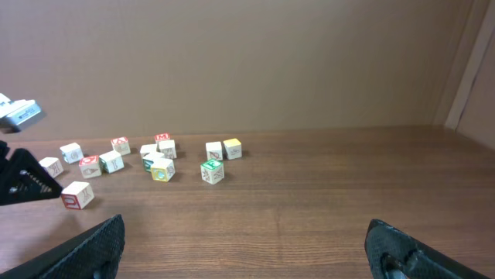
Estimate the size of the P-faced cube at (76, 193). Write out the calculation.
Actual span ≈ 4.3 cm
Edge pixels: (71, 183), (83, 207)
Span in the image = √((83 - 71)² + (207 - 183)²) = 27 px
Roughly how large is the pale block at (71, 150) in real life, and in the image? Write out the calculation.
Actual span ≈ 3.9 cm
Edge pixels: (69, 144), (75, 161)
Span in the image = √((75 - 69)² + (161 - 144)²) = 18 px
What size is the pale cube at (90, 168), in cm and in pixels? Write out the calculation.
Actual span ≈ 3.8 cm
Edge pixels: (88, 157), (92, 177)
Span in the image = √((92 - 88)² + (177 - 157)²) = 20 px
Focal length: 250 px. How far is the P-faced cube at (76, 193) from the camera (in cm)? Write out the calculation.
Distance = focal length · actual span / span in the image = 250 · 4.3 / 27 = 39.8 cm
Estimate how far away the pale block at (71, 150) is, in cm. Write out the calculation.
Distance = focal length · actual span / span in the image = 250 · 3.9 / 18 = 54.2 cm
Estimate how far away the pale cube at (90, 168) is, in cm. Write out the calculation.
Distance = focal length · actual span / span in the image = 250 · 3.8 / 20 = 47.5 cm
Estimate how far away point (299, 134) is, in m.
0.615
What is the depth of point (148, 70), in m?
0.569
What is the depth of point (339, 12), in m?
0.529
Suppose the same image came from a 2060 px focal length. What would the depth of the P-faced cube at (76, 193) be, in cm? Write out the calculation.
Distance = focal length · actual span / span in the image = 2060 · 4.3 / 27 = 328.1 cm
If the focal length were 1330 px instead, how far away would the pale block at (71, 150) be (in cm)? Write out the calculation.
Distance = focal length · actual span / span in the image = 1330 · 3.9 / 18 = 288.2 cm
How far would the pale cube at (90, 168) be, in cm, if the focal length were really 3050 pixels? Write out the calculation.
Distance = focal length · actual span / span in the image = 3050 · 3.8 / 20 = 579.5 cm
